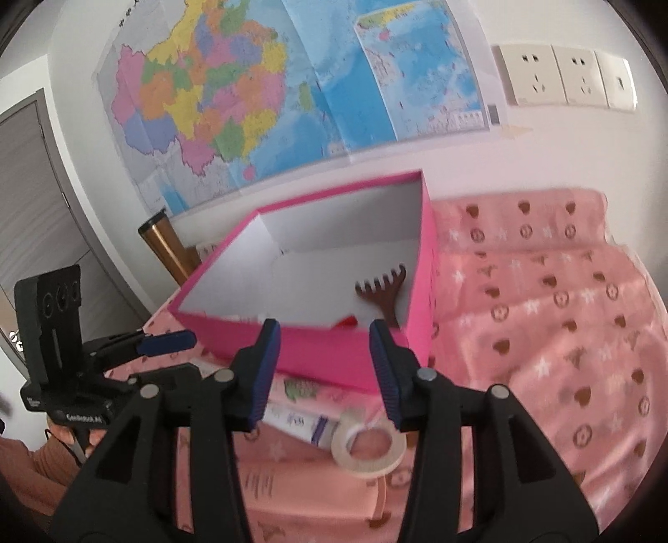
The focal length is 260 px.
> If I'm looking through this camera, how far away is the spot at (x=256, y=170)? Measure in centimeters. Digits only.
44.0
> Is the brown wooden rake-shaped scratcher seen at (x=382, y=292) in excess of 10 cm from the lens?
Yes.
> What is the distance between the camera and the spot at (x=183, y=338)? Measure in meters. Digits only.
0.203
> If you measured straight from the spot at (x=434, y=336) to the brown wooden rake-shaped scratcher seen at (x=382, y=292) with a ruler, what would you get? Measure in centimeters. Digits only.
8.3
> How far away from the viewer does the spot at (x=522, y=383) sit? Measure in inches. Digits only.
6.0
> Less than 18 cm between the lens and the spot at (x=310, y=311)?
No.
